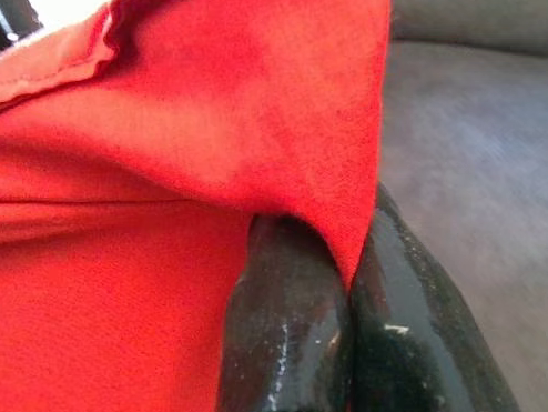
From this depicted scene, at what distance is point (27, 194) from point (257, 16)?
0.061m

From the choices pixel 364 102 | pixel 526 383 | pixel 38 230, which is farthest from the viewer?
pixel 526 383

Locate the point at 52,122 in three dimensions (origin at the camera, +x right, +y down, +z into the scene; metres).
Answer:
(-0.039, -0.015, 0.078)

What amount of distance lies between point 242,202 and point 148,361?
0.067 meters

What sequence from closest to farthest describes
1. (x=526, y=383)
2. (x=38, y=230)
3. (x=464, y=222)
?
(x=38, y=230)
(x=526, y=383)
(x=464, y=222)

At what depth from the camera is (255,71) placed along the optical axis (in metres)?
0.065

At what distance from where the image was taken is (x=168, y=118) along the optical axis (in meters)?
0.071

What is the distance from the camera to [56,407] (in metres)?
0.120

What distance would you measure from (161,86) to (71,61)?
0.016m

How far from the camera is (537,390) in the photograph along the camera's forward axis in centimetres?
30.5

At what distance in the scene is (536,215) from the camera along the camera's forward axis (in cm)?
38.2

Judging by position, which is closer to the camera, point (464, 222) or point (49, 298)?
point (49, 298)

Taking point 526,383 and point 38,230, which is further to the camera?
point 526,383

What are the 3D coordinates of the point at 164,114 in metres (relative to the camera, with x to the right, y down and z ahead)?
(-0.018, -0.015, 0.071)

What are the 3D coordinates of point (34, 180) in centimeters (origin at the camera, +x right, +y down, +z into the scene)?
(-4.9, -0.5, 8.9)

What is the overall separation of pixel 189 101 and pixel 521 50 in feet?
2.044

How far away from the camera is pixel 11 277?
0.109 meters

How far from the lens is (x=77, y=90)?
0.249 ft

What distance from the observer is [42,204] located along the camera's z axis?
94 millimetres

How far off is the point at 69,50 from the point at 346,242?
55 mm

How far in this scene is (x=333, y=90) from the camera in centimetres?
6.1

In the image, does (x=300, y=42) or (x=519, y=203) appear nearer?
(x=300, y=42)

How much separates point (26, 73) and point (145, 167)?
0.029 metres
